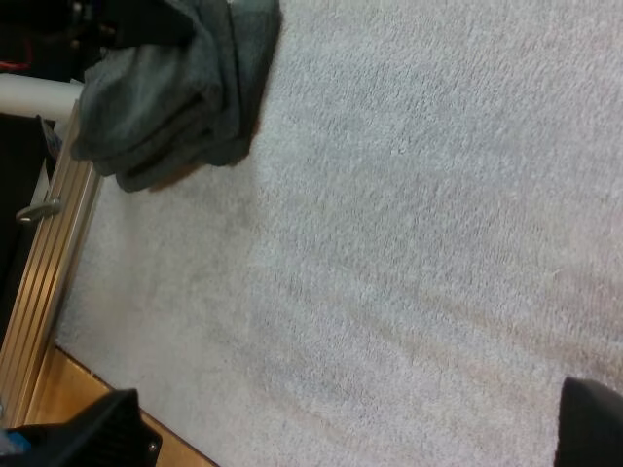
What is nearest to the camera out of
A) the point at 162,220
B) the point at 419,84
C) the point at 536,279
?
the point at 536,279

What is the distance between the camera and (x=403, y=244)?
1.285 ft

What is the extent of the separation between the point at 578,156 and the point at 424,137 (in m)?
0.100

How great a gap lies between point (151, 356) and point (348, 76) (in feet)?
0.970

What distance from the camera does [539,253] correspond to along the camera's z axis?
33.6 centimetres

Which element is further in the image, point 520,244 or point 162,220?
point 162,220

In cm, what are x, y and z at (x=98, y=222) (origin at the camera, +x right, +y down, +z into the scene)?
(-23.0, -2.1, 62.3)

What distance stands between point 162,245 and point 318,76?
213 millimetres

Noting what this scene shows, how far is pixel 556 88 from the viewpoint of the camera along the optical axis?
347 millimetres

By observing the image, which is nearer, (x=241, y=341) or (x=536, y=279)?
(x=536, y=279)

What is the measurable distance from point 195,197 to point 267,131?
95 millimetres

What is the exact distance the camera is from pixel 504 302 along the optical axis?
1.128 feet

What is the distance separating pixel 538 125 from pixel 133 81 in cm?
33.9

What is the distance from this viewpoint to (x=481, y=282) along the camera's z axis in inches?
13.94

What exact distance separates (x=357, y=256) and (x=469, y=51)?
154mm

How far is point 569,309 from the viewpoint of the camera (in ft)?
1.054

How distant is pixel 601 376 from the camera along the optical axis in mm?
307

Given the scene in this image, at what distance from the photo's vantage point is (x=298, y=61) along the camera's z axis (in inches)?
18.97

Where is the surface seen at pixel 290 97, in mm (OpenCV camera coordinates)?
(-23, -117, 480)

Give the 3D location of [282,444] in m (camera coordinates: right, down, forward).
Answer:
(-0.025, 0.143, 0.423)

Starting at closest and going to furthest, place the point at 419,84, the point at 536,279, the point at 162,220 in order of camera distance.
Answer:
the point at 536,279 < the point at 419,84 < the point at 162,220

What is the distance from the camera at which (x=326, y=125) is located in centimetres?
45.1

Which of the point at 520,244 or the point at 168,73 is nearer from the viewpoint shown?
the point at 520,244
